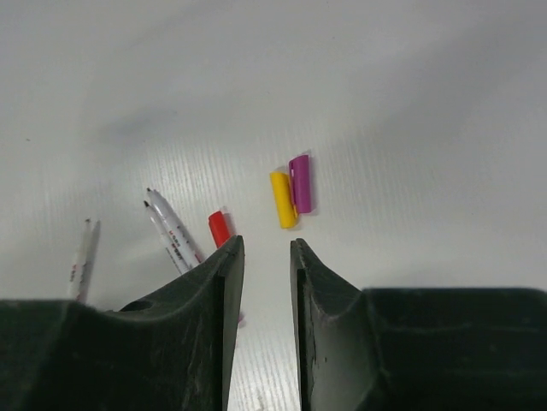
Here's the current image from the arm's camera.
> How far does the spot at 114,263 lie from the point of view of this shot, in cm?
About 28.6 cm.
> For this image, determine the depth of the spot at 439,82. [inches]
About 8.9 in.
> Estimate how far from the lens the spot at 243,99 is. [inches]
About 10.4 in.
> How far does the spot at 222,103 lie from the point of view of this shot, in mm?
About 269 mm.
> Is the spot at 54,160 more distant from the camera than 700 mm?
No.
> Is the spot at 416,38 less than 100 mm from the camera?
No.
